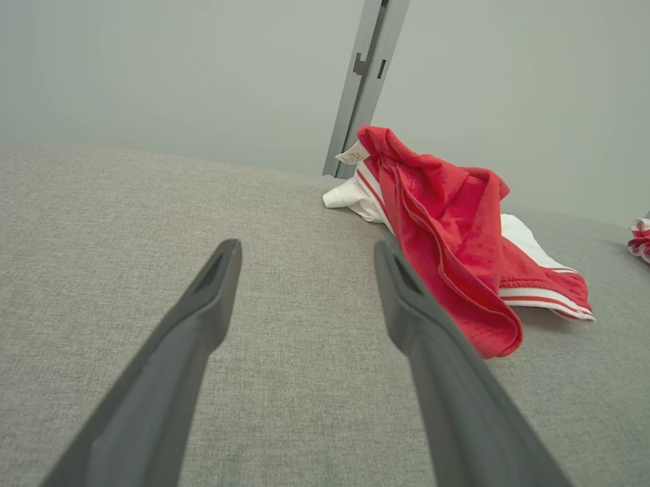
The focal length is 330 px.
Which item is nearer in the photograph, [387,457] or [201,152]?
[387,457]

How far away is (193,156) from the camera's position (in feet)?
2.243

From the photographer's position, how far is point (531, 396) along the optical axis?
0.234 m

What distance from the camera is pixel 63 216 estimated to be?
25.8cm

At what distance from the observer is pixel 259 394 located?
18.8 centimetres

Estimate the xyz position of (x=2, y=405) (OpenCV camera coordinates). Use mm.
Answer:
(-161, 82, 147)

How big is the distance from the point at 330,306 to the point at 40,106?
0.712 m

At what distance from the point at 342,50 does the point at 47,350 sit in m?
0.647

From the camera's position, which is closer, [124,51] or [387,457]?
[387,457]

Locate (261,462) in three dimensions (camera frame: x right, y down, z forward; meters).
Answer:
(-0.032, 0.110, 0.164)

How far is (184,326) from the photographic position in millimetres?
71

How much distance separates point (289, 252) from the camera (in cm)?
28.6

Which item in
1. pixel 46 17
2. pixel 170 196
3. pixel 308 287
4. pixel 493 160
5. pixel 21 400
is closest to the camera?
pixel 21 400

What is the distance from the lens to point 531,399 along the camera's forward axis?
233 millimetres

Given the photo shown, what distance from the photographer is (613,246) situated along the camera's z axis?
49.1 cm

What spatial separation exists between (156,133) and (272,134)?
9.45 inches

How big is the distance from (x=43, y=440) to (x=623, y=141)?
1189 mm

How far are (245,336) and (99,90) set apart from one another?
63.2 cm

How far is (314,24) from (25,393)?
0.657 meters

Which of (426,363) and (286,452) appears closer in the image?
(426,363)

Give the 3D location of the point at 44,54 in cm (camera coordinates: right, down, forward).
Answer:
(-50.4, -34.2, 52.3)

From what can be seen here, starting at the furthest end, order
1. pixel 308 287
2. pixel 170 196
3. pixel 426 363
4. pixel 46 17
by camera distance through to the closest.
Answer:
pixel 46 17, pixel 170 196, pixel 308 287, pixel 426 363

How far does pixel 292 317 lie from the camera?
0.233 metres
